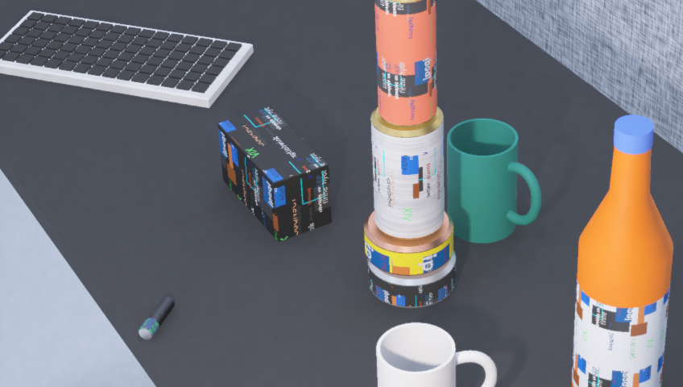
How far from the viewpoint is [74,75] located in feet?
6.429

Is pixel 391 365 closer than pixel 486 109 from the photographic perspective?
Yes

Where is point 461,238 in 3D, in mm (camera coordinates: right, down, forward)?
(121, 45, 1691)

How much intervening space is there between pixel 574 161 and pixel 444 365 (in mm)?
458

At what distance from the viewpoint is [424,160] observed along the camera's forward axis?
5.003 ft

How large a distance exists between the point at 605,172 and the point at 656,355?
40.8 cm

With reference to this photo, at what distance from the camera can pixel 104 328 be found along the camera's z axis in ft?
8.910

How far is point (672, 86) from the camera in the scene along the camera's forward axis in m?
2.093

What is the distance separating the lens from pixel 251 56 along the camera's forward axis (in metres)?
2.007

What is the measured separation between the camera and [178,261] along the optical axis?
1.681 m

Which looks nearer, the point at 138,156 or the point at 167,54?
the point at 138,156

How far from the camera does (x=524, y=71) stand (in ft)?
6.404

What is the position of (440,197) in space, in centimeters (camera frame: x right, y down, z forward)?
(9.2, 0.4, 156.6)

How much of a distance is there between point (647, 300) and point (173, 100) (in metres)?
0.743

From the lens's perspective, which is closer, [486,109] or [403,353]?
[403,353]

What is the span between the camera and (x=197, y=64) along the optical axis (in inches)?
77.28

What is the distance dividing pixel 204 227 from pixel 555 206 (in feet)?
1.185

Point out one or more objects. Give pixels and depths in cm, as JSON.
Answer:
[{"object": "box", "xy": [275, 173], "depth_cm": 167.2}, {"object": "mug", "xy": [486, 181], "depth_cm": 164.2}]
